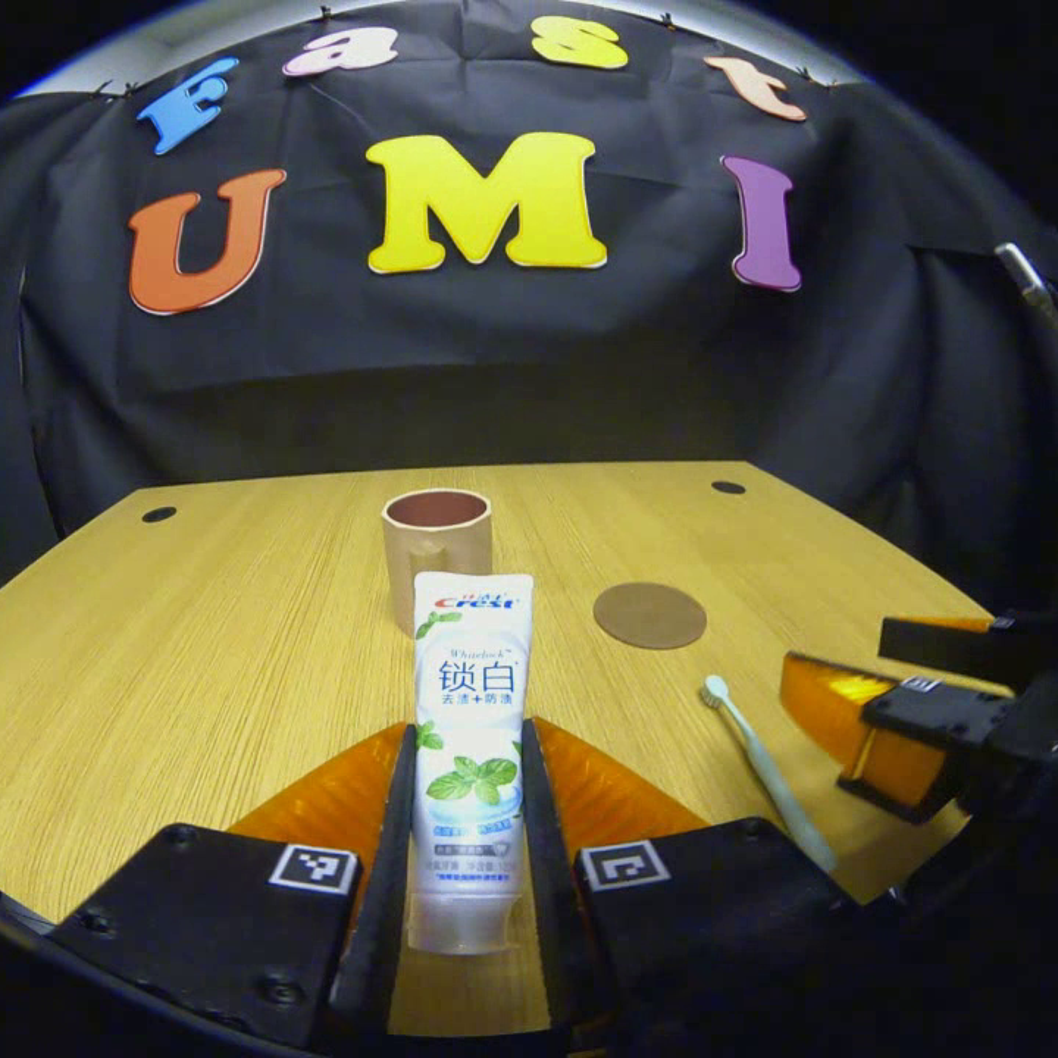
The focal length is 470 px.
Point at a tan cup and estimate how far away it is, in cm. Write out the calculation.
Pixel: (435, 547)
Edges: (387, 565), (491, 551)
Size in pixels = sqrt((491 - 387)**2 + (565 - 551)**2) = 105 px
Real size ~ 6.8 cm
Distance = focal length * real size / size in pixels = 470 * 6.8 / 105 = 30.4 cm
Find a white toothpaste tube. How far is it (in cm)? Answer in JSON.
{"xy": [470, 735], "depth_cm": 12.2}
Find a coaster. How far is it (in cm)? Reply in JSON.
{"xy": [650, 614], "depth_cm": 32.6}
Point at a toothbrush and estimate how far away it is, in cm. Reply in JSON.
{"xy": [767, 767], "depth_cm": 18.0}
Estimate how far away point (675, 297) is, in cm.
55.8
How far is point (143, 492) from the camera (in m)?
0.624
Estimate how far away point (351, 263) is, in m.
0.540
